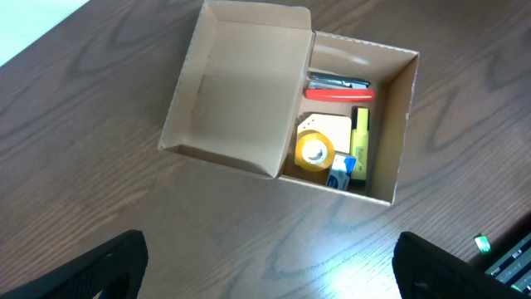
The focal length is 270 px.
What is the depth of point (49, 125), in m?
0.458
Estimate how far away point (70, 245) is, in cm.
42.5
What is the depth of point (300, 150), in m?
0.393
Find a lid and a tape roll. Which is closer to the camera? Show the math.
Lid: at (235, 103), depth: about 33.1 cm
Tape roll: at (314, 148), depth: about 39.5 cm
Depths: 33.1 < 39.5
Closer: lid
